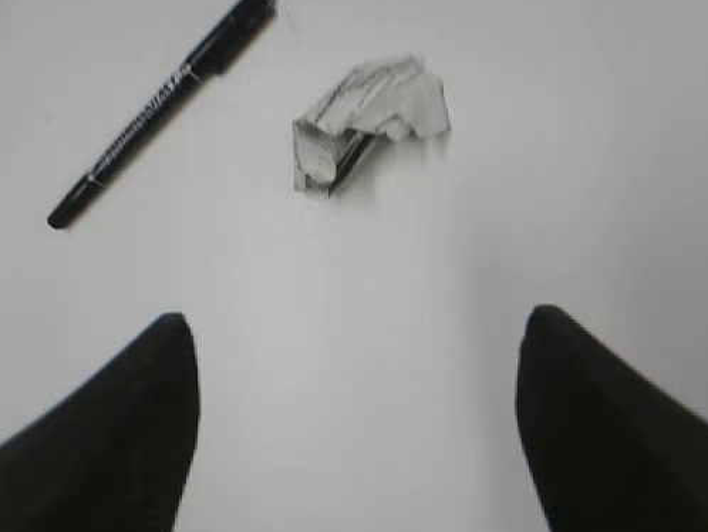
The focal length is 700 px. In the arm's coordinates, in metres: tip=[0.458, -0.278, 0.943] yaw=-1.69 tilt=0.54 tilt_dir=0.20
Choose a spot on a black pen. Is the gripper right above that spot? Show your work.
Black pen: at (211, 59)
Where the gripper would land: (425, 314)
Gap right in the picture ≈ -0.091 m
Gap up in the picture ≈ 0.109 m
Picture right, in the arm's axes = (cos(yaw), sin(yaw)) = (cos(-1.69), sin(-1.69)) = (-0.119, -0.993)
Picture up, in the arm's axes = (-sin(yaw), cos(yaw)) = (0.993, -0.119)
Move = gap right × picture right + gap up × picture up = -0.091 × (-0.119, -0.993) + 0.109 × (0.993, -0.119) = (0.119, 0.077) m
Target = tip + move = (0.458, -0.278) + (0.119, 0.077) = (0.577, -0.201) m
Length of the move = √(0.119² + 0.077²) = 0.142 m
Lined up (within 0.02 m)? 0.142 ≥ 0.02, so no
